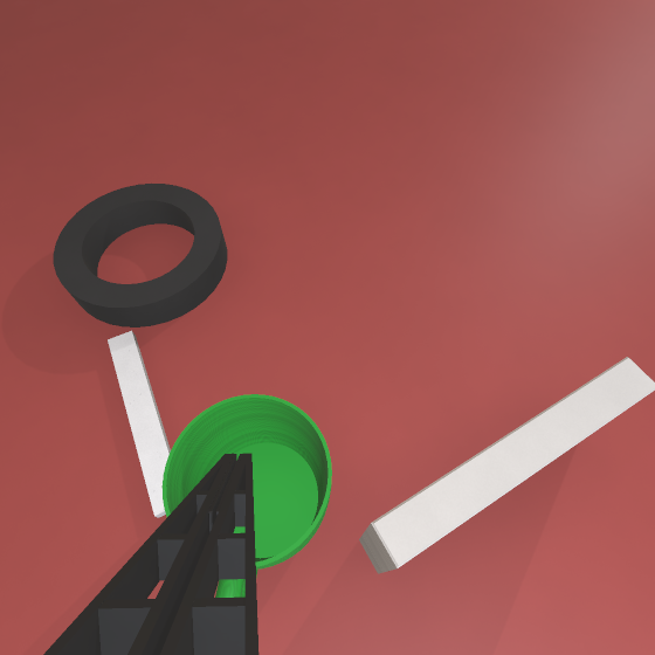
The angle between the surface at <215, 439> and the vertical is 5°.
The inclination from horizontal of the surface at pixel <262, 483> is 0°.
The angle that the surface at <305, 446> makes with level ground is 83°.
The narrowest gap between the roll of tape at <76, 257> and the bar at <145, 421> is 0.6cm.
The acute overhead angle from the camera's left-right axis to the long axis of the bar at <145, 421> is 64°.
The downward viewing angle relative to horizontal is 59°.
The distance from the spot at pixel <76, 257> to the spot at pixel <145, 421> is 12.6cm.
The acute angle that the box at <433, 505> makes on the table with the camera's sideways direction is 30°.
